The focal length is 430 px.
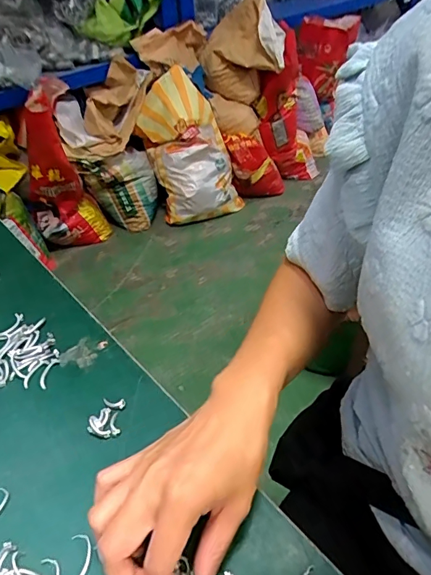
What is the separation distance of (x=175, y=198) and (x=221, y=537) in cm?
167.2

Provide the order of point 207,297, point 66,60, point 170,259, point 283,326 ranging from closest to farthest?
point 283,326, point 207,297, point 170,259, point 66,60

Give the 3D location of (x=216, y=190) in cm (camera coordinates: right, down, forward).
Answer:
(0.4, -41.7, 185.8)

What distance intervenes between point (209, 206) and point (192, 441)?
5.486 ft

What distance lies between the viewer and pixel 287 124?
198.8cm

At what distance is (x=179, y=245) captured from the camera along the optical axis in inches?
70.11

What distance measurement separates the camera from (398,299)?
248 mm

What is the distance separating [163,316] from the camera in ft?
4.796

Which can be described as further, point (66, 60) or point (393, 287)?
point (66, 60)

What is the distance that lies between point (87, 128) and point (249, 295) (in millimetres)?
974

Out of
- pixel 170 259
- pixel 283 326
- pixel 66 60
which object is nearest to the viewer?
pixel 283 326

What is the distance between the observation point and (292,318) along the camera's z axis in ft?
1.174

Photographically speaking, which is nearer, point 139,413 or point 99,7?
point 139,413

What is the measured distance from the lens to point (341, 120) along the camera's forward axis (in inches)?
10.61

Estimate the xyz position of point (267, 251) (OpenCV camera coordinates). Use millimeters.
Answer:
(208, -142, 1715)

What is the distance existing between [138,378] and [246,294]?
1166mm

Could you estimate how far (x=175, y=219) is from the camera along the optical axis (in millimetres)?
1881

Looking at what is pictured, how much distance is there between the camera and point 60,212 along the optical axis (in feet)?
5.616

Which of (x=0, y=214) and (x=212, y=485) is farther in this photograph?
(x=0, y=214)

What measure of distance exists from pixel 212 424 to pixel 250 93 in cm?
177.1

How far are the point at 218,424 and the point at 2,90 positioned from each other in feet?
5.828

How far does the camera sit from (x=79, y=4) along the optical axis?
1.748 m

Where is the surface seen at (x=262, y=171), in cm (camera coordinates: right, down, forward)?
(21.3, -52.8, 196.2)
